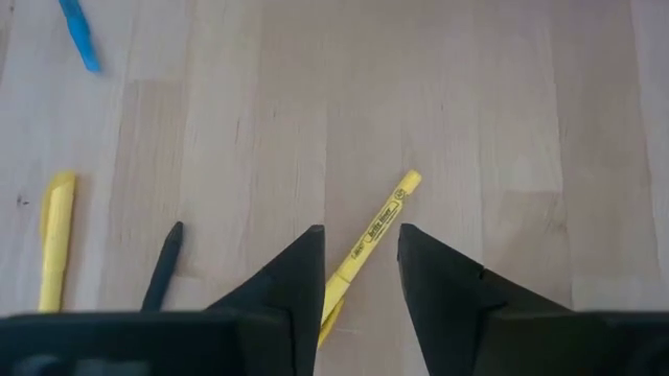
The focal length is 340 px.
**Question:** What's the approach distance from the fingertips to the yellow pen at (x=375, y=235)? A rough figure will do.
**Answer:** 8 cm

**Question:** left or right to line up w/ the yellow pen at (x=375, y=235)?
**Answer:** right

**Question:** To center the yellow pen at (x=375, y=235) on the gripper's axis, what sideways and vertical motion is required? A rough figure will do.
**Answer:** 1 cm to the right and 4 cm down

